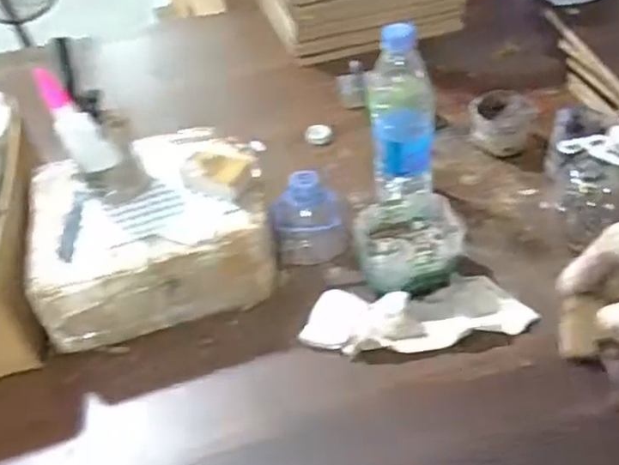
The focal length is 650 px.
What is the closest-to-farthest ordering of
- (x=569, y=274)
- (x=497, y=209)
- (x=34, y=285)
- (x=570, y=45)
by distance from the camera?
1. (x=569, y=274)
2. (x=34, y=285)
3. (x=497, y=209)
4. (x=570, y=45)

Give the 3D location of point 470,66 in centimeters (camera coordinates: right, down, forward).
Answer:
(25.4, -26.3, 102.1)

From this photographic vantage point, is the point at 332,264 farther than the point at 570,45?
No

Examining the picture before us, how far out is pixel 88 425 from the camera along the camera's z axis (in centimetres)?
61.1

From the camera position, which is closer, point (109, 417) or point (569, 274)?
point (569, 274)

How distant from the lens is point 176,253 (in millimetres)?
609

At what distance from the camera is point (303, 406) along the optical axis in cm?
61.0

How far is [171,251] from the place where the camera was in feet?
1.99

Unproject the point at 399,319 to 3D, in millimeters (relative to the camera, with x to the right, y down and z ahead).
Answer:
(86, 83, 615)

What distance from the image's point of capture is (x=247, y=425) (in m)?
0.60

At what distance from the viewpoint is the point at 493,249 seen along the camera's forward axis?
72.3 cm

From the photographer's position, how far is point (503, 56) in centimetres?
100.7

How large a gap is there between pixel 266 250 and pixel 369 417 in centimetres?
18.9

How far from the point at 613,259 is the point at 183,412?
400 millimetres

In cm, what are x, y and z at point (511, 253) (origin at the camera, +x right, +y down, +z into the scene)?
(22.5, 2.3, 71.3)

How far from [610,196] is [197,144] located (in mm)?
437

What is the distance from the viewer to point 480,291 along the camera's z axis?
0.65 metres

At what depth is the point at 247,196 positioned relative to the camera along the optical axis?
63.9 centimetres

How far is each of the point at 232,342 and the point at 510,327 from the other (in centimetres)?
27.7

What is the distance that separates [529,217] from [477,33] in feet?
1.48

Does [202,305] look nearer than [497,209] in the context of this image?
Yes

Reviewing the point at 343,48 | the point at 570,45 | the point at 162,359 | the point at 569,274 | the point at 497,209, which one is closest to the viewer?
the point at 569,274

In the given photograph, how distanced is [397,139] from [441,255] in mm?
151
